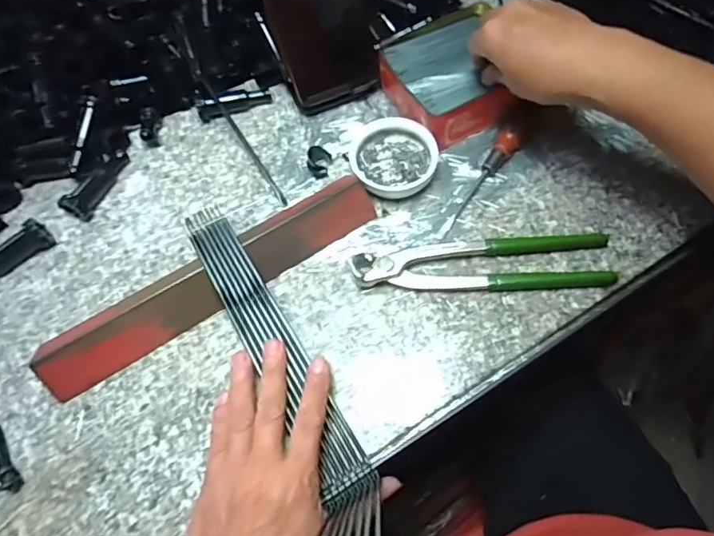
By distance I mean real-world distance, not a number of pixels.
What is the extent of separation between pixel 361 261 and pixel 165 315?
148mm

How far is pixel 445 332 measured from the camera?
1.278ft

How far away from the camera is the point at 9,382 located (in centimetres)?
41.3

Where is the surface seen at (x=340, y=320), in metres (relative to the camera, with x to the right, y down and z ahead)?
(-0.010, 0.038, 0.403)

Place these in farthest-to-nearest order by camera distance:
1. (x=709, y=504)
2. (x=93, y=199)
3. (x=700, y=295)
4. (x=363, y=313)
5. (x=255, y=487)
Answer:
(x=709, y=504), (x=700, y=295), (x=93, y=199), (x=363, y=313), (x=255, y=487)

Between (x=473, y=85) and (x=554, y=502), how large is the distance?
0.391m

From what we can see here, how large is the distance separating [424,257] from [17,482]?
1.016 feet

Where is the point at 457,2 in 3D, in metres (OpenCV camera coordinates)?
(0.109, -0.285, 0.530)

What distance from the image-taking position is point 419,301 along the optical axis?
401 mm

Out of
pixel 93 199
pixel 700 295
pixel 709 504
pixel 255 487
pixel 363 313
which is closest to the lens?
pixel 255 487

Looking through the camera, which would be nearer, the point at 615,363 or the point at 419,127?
the point at 419,127

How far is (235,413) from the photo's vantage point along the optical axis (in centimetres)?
36.4

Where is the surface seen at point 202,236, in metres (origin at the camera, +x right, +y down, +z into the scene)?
(-0.112, -0.025, 0.400)

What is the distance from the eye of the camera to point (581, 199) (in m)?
0.427

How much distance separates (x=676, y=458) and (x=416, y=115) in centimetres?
102.4

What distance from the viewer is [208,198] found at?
46.1cm

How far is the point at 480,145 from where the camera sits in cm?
46.4

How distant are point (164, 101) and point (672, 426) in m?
1.130

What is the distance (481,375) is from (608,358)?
0.647 m

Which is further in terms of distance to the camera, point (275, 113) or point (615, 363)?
point (615, 363)

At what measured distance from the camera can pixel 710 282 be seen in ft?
2.704

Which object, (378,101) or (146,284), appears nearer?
(146,284)

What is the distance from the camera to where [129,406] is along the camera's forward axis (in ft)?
1.295
